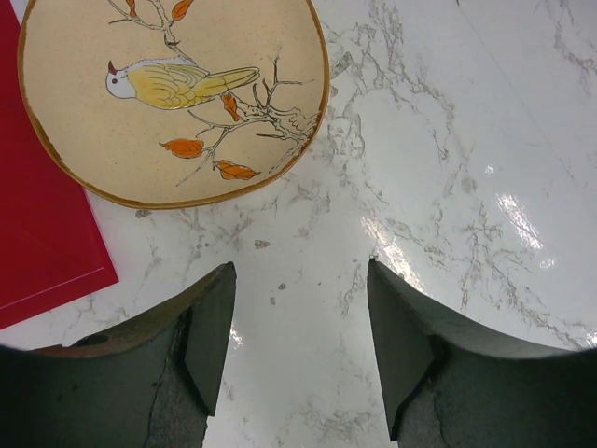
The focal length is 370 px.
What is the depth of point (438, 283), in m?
0.28
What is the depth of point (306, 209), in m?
0.27
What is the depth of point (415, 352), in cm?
8.4
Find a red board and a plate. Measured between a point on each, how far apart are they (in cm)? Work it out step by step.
Red board: at (54, 260), depth ~ 24.1 cm
Plate: at (181, 103), depth ~ 25.3 cm
Offset in the image plane ~ 13.6 cm
Depth offset = 25.3 - 24.1 = 1.2 cm
Total distance = sqrt(offset in the image plane**2 + depth offset**2) = sqrt(13.6**2 + 1.2**2) = 13.7 cm
